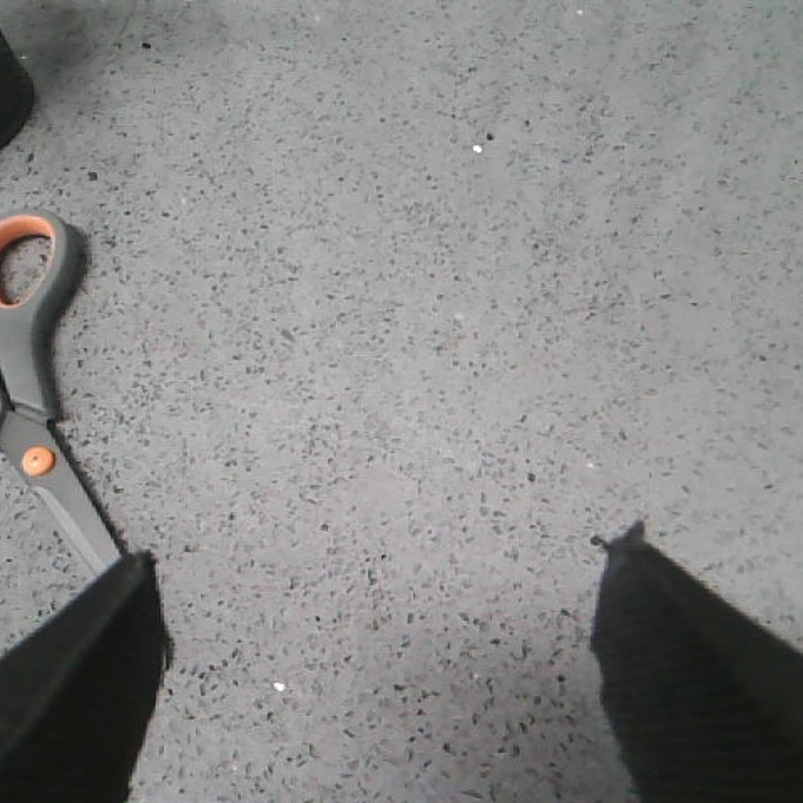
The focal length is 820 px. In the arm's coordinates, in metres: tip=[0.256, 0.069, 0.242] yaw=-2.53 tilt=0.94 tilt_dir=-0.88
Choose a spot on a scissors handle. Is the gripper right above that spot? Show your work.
Scissors handle: pixel (19, 327)
Spot straight below the gripper: (441, 752)
Offset right in the picture ≈ -0.141 m
Offset up in the picture ≈ 0.144 m
Picture right, in the arm's axes = (cos(yaw), sin(yaw)) = (cos(-2.53), sin(-2.53)) = (-0.819, -0.574)
Picture up, in the arm's axes = (-sin(yaw), cos(yaw)) = (0.574, -0.819)
Move = offset right × picture right + offset up × picture up = -0.141 × (-0.819, -0.574) + 0.144 × (0.574, -0.819) = (0.198, -0.037) m
Target = tip + move = (0.256, 0.069) + (0.198, -0.037) = (0.454, 0.032) m
Distance to move = √(0.198² + (-0.037)²) = 0.201 m
Lined up (within 0.02 m)? 0.201 ≥ 0.02, so no
